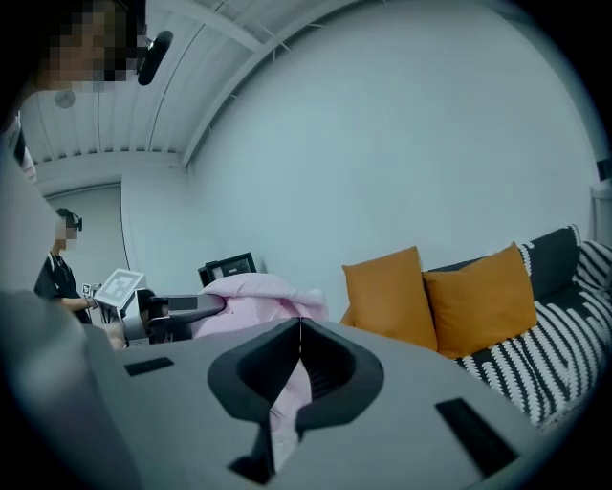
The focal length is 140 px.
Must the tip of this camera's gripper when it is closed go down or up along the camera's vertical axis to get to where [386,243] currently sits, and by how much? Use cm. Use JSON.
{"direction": "up", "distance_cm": 6.3}

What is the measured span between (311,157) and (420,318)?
1039mm

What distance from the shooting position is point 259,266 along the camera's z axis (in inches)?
52.01

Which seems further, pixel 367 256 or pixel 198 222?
pixel 198 222

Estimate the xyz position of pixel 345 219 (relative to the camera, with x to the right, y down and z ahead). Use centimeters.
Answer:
(23.9, -15.1, 82.4)

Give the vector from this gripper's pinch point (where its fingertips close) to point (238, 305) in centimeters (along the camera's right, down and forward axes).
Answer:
(-8.8, 3.4, 8.2)

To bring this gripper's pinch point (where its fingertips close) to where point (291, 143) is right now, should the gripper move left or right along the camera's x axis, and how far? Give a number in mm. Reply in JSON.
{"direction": "left", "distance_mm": 91}

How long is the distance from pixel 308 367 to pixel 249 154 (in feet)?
4.786

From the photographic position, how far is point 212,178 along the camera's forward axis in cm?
148.5

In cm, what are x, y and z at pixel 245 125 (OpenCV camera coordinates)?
(-56.8, -113.8, 108.7)

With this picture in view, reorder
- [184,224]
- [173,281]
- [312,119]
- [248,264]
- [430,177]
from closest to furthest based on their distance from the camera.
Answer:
1. [430,177]
2. [312,119]
3. [248,264]
4. [173,281]
5. [184,224]

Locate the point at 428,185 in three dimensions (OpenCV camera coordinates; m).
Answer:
(0.612, -0.298, 0.555)

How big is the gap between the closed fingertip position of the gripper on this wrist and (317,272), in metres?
0.906

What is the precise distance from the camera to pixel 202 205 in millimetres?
1716

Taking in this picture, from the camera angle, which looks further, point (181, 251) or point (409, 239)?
point (181, 251)

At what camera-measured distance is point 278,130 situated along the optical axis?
0.923 meters

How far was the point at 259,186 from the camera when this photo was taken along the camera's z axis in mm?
1120

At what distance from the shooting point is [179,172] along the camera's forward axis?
163.9 centimetres

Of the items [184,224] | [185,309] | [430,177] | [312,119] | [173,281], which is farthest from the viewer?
[184,224]

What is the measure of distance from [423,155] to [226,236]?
181.7 cm

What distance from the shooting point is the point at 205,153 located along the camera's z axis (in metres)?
1.503

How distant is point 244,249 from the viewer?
1.388 meters

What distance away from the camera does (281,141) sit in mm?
931

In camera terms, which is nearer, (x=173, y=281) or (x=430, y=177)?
(x=430, y=177)

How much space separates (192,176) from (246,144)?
1320 mm

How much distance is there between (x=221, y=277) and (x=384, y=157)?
1.383 meters

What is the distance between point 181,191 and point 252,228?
1.519 m
